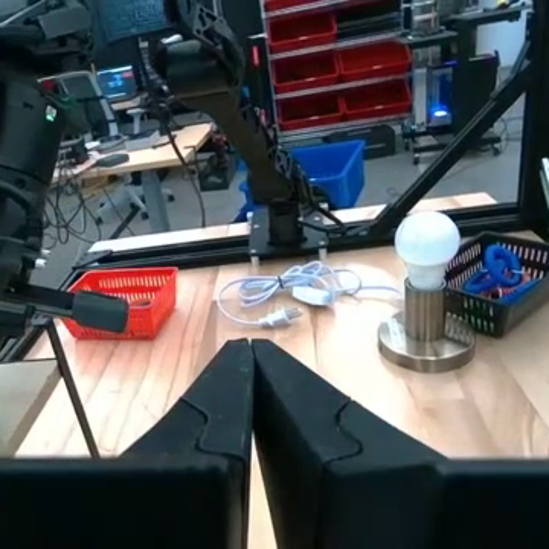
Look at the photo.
Q1. Is the white bulb closer to the right or left edge of the photo?
A1. right

Q2. If the robot turns its camera a little to the right, does the white bulb move toward the middle of the view?
A2. yes

